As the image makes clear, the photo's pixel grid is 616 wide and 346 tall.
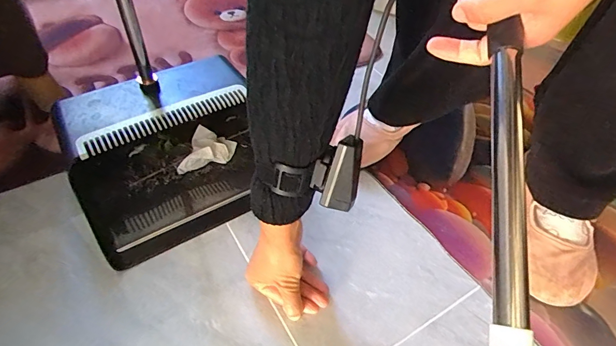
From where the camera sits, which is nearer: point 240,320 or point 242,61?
point 240,320

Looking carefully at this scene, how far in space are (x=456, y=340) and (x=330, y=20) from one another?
0.370 metres

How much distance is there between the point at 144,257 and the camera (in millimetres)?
483

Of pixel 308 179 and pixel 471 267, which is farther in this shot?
pixel 471 267

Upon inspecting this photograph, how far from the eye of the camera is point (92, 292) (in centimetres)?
45.6

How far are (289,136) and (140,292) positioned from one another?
284mm

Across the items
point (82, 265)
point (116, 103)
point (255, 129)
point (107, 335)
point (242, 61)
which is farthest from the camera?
point (242, 61)

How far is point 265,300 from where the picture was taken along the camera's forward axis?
17.95 inches

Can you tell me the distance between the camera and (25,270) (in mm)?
465

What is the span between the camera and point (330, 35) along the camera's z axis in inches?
10.74

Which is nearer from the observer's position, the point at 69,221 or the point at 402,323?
the point at 402,323

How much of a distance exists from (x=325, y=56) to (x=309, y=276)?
0.899 feet

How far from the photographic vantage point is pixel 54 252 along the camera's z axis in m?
0.486

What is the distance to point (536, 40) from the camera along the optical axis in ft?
0.875

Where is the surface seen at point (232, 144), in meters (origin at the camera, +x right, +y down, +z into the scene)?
(-0.114, -0.044, 0.581)

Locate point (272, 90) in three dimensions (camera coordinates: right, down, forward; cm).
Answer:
(-2.8, -6.4, 29.8)

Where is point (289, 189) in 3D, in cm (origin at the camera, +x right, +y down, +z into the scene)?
(-1.8, 1.5, 36.1)

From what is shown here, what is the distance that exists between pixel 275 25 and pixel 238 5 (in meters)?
0.720

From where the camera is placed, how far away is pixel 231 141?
1.909 feet

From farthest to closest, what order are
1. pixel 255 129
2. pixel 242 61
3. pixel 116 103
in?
pixel 242 61
pixel 116 103
pixel 255 129

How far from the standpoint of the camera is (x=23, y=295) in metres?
0.446

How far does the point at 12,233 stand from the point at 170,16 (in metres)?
0.571

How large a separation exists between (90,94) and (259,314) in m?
0.384
